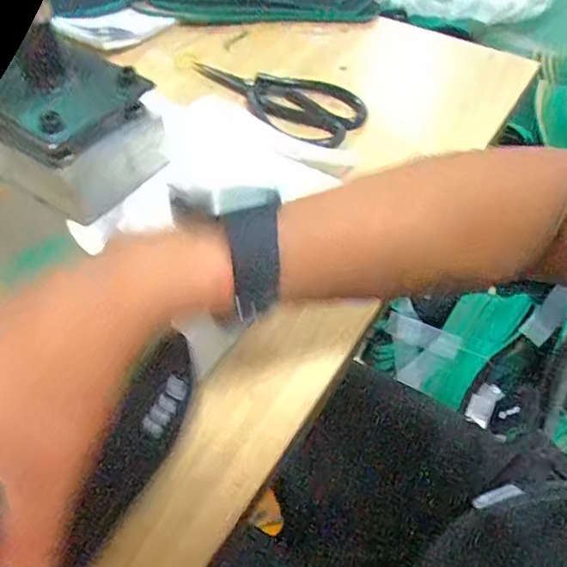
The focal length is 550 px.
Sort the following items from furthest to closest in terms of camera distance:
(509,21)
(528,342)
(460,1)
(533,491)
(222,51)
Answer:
(509,21), (460,1), (528,342), (222,51), (533,491)

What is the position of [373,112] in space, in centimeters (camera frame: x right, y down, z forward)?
(13.5, -25.7, 82.6)

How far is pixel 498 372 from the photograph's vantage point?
0.94m

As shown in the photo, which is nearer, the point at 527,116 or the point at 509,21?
the point at 527,116

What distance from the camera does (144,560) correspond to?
30.0 centimetres

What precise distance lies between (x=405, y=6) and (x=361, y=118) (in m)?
1.38

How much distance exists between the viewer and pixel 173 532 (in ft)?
1.01

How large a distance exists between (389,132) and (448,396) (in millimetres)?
477

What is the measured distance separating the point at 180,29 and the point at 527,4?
5.043 ft

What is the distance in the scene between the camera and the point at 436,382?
39.06 inches

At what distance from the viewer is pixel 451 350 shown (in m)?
0.95

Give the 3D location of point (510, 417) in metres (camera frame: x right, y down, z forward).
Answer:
(0.386, 0.228, 0.935)

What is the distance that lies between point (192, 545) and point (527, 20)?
203.1 cm

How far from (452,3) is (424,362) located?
108.0 cm

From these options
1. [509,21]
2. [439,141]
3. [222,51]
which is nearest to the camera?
[222,51]

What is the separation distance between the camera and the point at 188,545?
12.18 inches

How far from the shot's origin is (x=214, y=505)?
318 mm

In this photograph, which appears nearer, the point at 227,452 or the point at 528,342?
the point at 227,452

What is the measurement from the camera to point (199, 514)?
1.034ft

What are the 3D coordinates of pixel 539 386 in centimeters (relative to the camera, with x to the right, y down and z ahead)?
(42.5, 17.0, 91.3)

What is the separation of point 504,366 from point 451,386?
10.0cm

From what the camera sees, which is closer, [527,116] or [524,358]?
[527,116]

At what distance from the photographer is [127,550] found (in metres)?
0.30
